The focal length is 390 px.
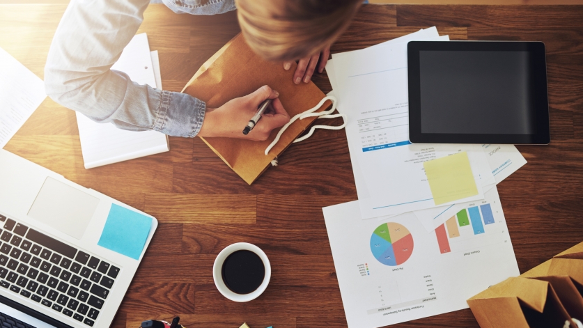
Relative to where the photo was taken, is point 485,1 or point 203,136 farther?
point 485,1

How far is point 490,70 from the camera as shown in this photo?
0.84 m

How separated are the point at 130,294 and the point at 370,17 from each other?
31.4 inches

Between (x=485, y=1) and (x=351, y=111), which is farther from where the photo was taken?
(x=485, y=1)

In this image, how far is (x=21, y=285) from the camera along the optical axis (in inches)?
31.1

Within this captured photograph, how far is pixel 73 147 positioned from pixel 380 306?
74 centimetres

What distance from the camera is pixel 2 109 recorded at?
858 millimetres

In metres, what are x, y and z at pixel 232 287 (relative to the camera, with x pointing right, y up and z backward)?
(-0.12, -0.25, -0.78)

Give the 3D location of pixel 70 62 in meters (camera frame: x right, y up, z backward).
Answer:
(-0.39, 0.18, -0.69)

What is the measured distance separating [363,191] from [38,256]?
0.69 m

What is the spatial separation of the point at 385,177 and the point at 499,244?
0.92 feet

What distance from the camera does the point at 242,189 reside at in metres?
0.85

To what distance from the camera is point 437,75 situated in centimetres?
85

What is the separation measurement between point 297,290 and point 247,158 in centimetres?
30

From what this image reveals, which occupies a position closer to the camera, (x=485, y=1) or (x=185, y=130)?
(x=185, y=130)

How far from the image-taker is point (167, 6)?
0.87m

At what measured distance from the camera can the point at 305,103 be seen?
85 centimetres

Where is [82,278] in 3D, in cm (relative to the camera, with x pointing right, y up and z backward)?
(-43, -23, -80)

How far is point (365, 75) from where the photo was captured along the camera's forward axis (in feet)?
2.85

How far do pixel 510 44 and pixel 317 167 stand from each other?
1.64ft

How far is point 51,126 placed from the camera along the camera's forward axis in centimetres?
86
